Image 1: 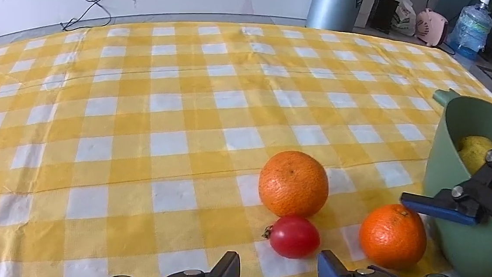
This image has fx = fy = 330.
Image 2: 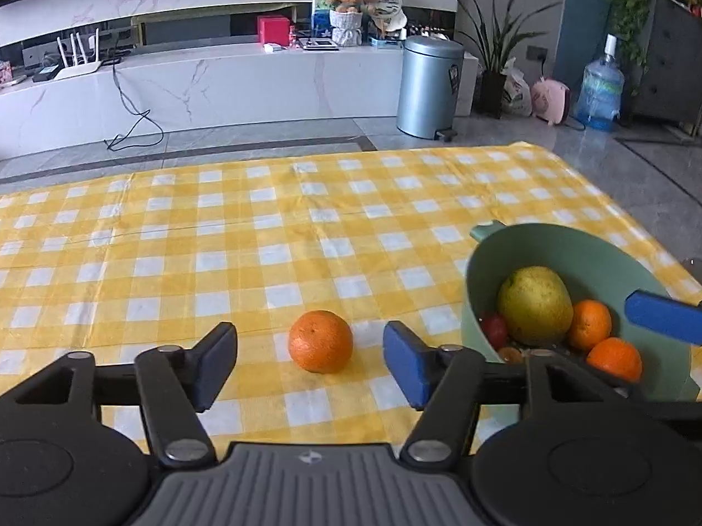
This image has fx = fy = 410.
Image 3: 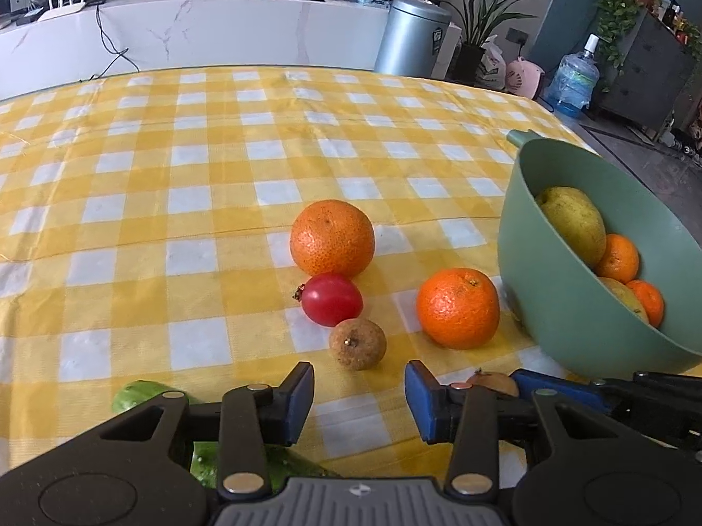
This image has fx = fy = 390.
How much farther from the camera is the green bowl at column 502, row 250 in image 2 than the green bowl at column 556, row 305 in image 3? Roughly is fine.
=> 0.13 metres.
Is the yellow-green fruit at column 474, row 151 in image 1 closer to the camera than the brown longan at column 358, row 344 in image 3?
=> No.
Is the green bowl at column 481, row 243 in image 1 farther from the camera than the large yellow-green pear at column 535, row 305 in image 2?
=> No.
